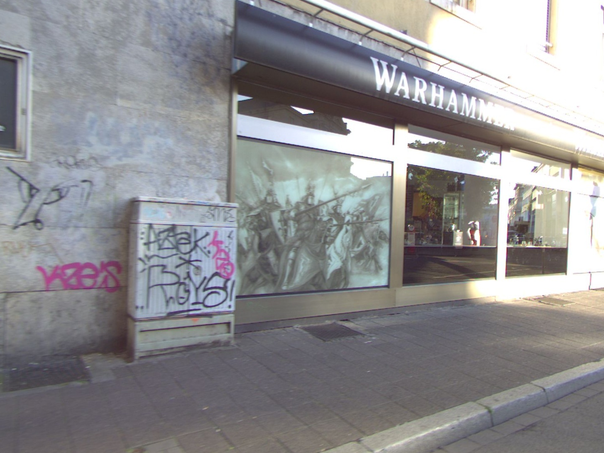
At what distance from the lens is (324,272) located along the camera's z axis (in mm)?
5948

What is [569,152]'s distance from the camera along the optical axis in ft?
32.0

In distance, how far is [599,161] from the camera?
10607 millimetres

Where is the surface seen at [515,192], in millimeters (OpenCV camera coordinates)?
(8861, -1374, 17428)

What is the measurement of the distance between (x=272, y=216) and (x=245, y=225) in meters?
0.43

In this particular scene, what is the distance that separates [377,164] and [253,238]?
2489mm

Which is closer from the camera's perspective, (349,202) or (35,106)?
(35,106)

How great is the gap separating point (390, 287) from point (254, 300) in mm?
2574

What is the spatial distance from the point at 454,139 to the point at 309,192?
160 inches

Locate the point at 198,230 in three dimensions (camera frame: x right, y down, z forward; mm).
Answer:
(-1137, 46, 4435)

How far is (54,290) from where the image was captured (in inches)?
153

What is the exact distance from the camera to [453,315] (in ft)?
22.0

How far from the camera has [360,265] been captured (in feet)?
20.9

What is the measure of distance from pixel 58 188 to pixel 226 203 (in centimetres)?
169

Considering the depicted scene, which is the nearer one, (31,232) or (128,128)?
(31,232)

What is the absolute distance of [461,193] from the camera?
9.10 m

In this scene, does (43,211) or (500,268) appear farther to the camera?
(500,268)

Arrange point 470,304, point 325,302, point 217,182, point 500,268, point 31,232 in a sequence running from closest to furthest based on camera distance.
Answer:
point 31,232 < point 217,182 < point 325,302 < point 470,304 < point 500,268

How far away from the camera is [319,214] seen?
232 inches

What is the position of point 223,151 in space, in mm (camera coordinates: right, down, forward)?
(-945, -862, 4893)

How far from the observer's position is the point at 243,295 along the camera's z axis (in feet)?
16.4

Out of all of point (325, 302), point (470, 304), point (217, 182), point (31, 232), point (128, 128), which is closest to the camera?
point (31, 232)

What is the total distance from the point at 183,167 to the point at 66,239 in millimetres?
1440
